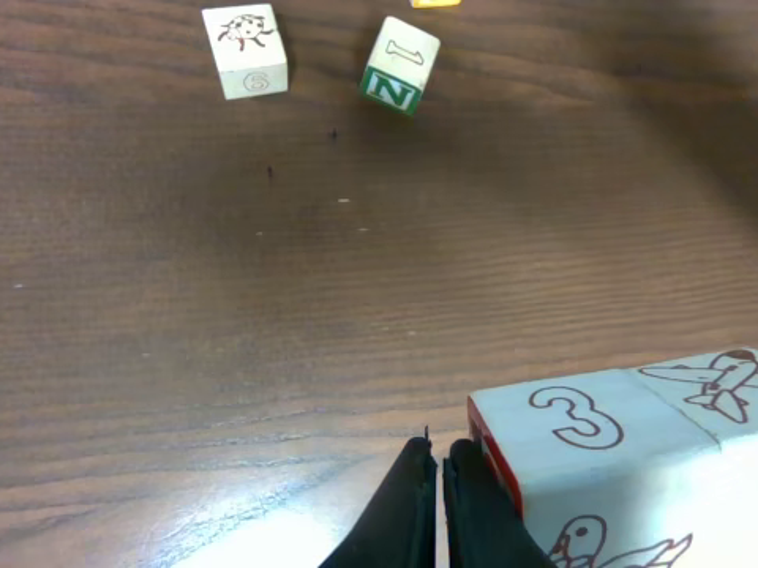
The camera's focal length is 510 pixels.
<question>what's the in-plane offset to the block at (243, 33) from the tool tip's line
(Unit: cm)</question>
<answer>Left: 8.9 cm, up: 7.3 cm</answer>
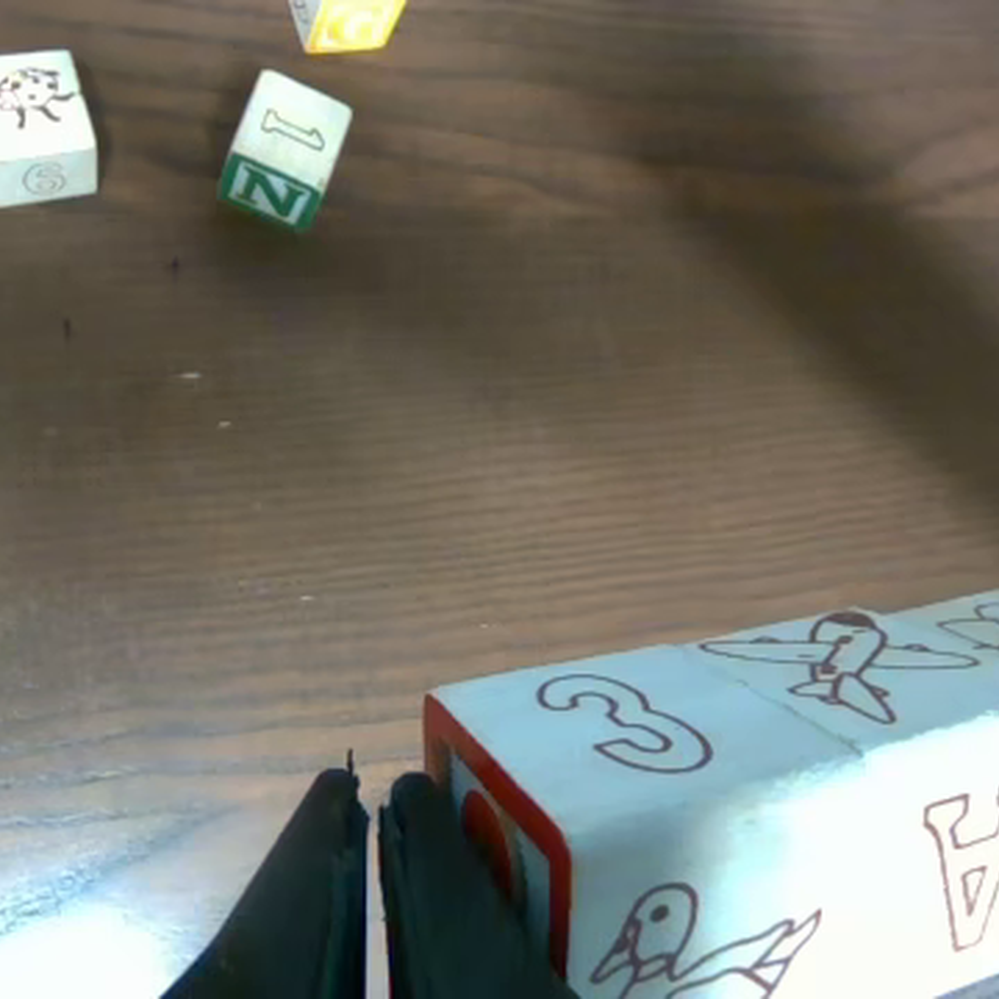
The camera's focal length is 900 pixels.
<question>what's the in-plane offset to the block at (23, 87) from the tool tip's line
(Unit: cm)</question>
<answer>Left: 9.6 cm, up: 6.6 cm</answer>
